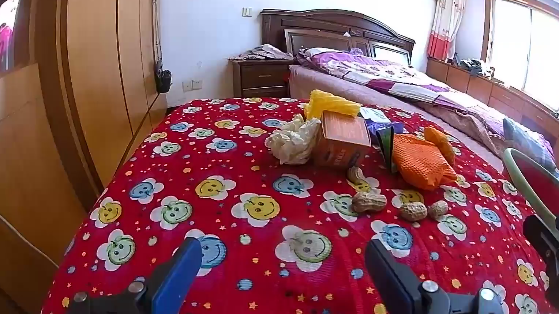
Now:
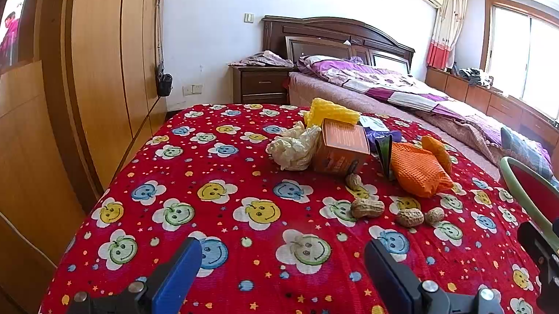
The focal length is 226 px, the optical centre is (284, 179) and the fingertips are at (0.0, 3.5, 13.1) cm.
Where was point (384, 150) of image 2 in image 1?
[385, 141]
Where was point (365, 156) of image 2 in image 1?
[366, 148]
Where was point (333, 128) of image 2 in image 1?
[333, 120]
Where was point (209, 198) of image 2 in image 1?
[207, 195]
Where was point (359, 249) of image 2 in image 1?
[360, 245]
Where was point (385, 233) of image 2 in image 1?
[388, 228]
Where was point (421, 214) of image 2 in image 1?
[424, 207]
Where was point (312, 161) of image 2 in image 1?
[312, 154]
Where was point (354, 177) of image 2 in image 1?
[355, 170]
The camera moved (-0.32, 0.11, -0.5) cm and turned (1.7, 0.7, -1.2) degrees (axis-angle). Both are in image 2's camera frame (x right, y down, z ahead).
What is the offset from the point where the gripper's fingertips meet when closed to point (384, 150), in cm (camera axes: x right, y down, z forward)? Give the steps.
Same point in image 1: (385, 141)
Lens distortion: small
Corrected for the turn = (385, 141) rotated by (-1.7, -0.7, 1.2) degrees = (382, 150)
Parallax in x = 382 - 384 = -2 px, too small to triangulate
Estimated depth ≈ 23.8 cm
Right of the camera ≈ 11.4 cm
Down from the camera ≈ -3.3 cm
From the fingertips = (right, down, depth) - fingertips = (11.4, -3.3, 23.8) - (0.0, 3.5, 13.1) = (11.4, -6.8, 10.7) cm
Would closing now pinch that exact spot? no
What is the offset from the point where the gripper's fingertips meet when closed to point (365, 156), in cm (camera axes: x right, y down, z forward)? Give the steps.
Same point in image 1: (366, 148)
Lens distortion: small
Corrected for the turn = (366, 148) rotated by (-1.7, -0.7, 1.2) degrees = (363, 157)
Parallax in x = 363 - 365 = -2 px, too small to triangulate
Estimated depth ≈ 21.4 cm
Right of the camera ≈ 8.1 cm
Down from the camera ≈ -2.2 cm
From the fingertips = (right, down, depth) - fingertips = (8.1, -2.2, 21.4) - (0.0, 3.5, 13.1) = (8.1, -5.7, 8.3) cm
Would closing now pinch that exact spot? no
